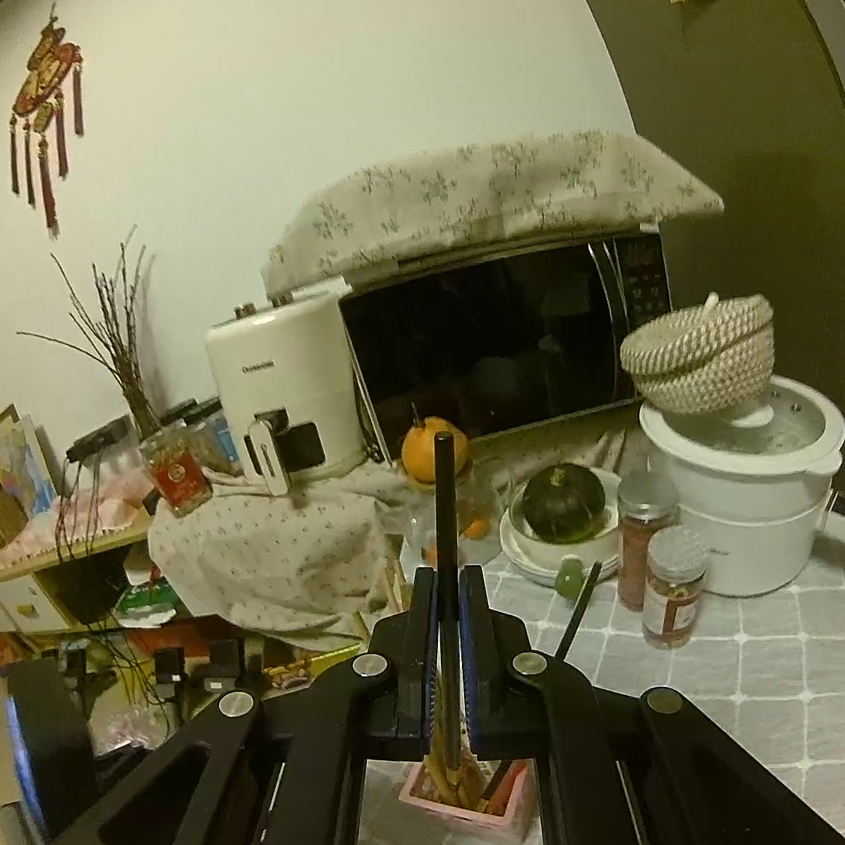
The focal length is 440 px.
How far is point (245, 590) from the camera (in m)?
0.69
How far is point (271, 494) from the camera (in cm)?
66.7
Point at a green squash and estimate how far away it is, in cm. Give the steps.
Location: (563, 496)
Endpoints: (520, 503), (604, 503)
Apparent size = 604 − 520 = 84 px
Physical size ≈ 9.8 cm
Depth = focal length × physical size / apparent size = 440 × 9.8 / 84 = 51.3 cm
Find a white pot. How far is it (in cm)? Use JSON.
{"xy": [751, 474], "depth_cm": 29.9}
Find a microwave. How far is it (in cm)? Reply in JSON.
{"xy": [496, 341], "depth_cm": 53.9}
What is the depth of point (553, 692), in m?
0.07
